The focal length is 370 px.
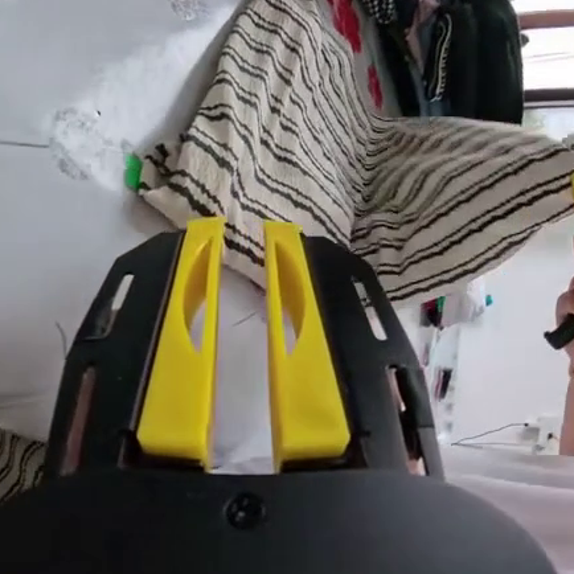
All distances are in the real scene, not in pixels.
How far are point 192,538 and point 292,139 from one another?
27.3cm

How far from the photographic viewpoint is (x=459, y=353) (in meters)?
1.909

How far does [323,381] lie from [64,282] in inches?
4.76

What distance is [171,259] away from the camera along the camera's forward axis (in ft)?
0.322

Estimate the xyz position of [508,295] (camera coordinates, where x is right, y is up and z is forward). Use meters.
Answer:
(1.189, -0.082, 1.828)

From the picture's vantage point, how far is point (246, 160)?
22.6 centimetres

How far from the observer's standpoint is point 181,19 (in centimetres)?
18.1

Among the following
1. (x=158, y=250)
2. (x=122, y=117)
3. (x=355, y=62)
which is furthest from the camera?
(x=355, y=62)

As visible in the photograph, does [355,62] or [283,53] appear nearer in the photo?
[283,53]

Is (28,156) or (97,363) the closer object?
(97,363)

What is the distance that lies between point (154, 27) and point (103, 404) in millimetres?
197

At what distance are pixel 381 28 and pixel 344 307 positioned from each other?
68.4cm

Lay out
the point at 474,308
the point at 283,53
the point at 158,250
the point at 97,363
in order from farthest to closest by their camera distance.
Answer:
the point at 474,308, the point at 283,53, the point at 158,250, the point at 97,363

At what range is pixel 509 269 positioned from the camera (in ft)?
6.071

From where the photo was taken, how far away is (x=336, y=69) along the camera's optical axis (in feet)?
1.245

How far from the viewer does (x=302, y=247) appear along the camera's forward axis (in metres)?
0.109

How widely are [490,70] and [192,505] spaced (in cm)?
68.2

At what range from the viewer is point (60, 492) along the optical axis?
49 mm

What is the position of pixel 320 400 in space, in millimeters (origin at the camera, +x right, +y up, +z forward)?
(7, -23, 73)

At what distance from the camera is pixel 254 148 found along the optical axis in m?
0.236

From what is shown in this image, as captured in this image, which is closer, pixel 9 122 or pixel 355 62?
pixel 9 122

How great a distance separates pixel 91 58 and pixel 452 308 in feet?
3.421

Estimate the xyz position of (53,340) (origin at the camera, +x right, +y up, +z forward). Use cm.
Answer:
(-9.7, -2.6, 13.9)
